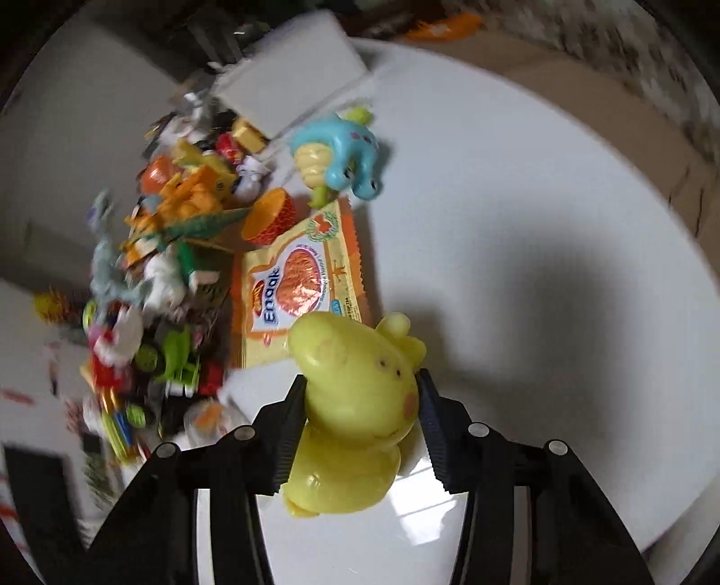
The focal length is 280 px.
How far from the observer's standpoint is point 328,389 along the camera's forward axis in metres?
0.091

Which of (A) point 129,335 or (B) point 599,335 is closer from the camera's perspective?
(B) point 599,335

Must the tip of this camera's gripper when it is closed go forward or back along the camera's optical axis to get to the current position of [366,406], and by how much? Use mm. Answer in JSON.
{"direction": "back", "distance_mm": 38}

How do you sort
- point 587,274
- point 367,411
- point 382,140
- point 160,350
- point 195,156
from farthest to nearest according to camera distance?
point 195,156, point 382,140, point 160,350, point 587,274, point 367,411

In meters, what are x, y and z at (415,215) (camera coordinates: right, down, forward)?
(0.035, -0.063, 0.171)

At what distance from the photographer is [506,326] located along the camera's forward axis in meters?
0.130

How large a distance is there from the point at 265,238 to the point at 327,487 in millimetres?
175

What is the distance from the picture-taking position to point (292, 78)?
0.223 m

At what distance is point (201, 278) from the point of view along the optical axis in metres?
0.184

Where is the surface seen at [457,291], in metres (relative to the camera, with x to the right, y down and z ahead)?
(0.052, -0.011, 0.146)

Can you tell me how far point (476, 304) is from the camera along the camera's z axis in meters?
0.140

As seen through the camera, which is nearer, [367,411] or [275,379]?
[367,411]

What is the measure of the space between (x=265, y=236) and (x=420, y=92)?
20.8 cm

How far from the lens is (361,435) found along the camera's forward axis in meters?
0.092

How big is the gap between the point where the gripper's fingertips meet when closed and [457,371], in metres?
0.049

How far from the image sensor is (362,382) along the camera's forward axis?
0.092 metres

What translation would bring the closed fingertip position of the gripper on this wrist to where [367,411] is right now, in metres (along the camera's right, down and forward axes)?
(0.001, -0.003, -0.038)

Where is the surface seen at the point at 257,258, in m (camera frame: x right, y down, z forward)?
(-0.083, -0.042, 0.204)

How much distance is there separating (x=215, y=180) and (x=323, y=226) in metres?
0.132

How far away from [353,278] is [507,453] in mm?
125

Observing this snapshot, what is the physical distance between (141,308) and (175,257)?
0.048 meters

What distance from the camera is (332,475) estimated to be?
0.094 metres

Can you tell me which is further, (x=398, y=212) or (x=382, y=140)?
(x=382, y=140)

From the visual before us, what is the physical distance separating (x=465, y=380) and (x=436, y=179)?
0.133 m

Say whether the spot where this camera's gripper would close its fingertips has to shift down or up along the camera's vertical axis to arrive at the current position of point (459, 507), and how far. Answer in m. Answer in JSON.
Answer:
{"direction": "down", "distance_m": 0.067}

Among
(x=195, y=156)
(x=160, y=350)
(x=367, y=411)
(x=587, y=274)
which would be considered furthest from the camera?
(x=195, y=156)

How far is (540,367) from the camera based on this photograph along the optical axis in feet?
0.382
